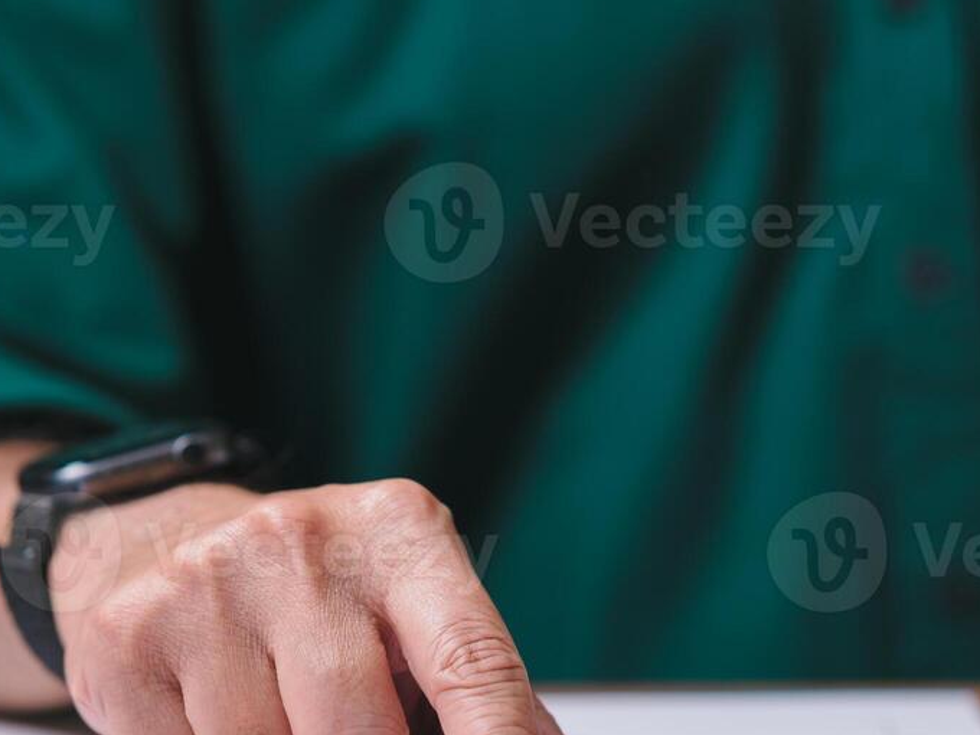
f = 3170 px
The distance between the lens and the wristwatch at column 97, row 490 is 88.1 cm.
